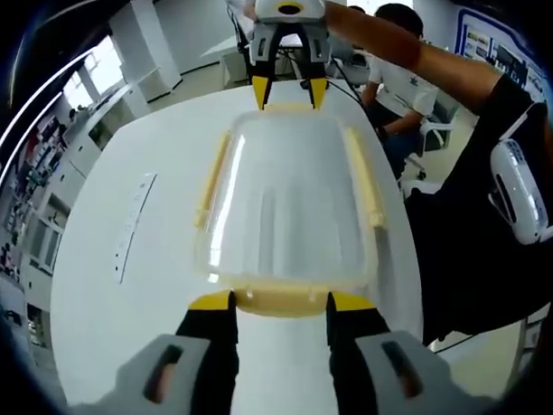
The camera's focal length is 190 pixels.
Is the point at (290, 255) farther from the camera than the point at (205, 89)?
No.
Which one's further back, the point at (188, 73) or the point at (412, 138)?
The point at (188, 73).
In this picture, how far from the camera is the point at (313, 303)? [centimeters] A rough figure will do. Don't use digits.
Eleven centimetres.
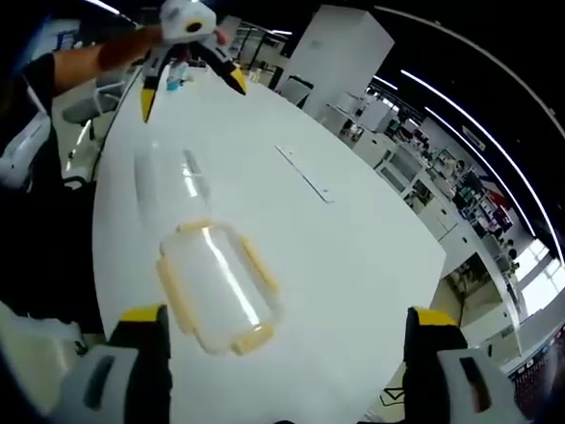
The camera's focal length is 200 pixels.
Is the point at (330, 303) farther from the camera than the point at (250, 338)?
Yes.
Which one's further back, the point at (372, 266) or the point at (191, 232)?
The point at (372, 266).
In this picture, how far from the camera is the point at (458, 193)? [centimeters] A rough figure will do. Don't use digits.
Three hundred seventy-seven centimetres.
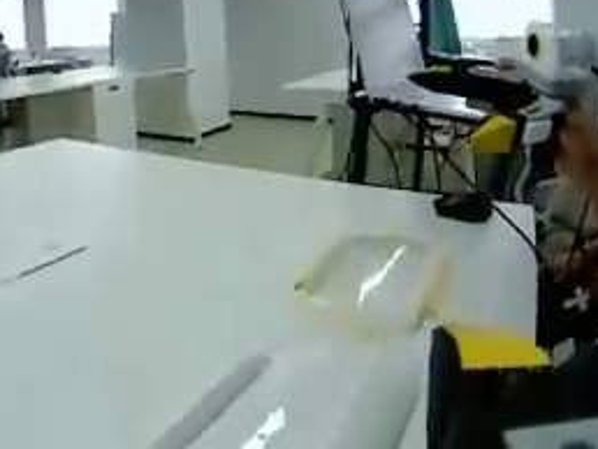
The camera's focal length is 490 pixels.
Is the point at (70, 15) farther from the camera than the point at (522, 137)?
Yes.
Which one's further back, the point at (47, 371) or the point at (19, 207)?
The point at (19, 207).
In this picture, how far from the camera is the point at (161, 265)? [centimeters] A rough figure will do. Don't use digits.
Sixty centimetres.
